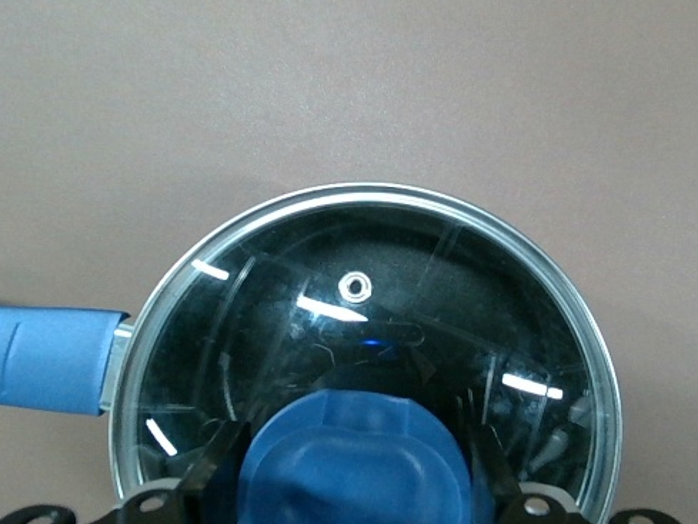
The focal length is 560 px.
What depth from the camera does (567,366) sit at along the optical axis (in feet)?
0.597

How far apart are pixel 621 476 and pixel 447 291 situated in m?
0.161

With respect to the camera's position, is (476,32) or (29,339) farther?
(476,32)

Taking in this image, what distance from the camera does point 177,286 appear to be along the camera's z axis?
0.185 metres

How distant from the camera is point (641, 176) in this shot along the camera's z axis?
0.256 m

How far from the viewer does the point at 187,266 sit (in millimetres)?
183

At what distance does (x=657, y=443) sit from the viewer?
0.869ft

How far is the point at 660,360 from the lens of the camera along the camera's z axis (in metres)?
0.262

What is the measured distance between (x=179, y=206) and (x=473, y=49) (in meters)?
0.162

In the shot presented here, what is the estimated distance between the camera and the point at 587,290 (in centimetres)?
26.2

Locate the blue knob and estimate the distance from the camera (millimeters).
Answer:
[356,481], 142 millimeters

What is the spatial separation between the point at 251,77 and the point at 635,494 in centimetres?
27.9

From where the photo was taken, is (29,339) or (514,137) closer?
(29,339)

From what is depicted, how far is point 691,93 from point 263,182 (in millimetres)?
212

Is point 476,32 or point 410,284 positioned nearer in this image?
point 410,284

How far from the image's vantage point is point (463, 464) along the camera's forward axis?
0.143 m

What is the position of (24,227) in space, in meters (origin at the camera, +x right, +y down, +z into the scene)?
(-0.159, -0.017, 0.284)

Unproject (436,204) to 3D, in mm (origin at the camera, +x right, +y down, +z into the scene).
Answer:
(28, -18, 175)
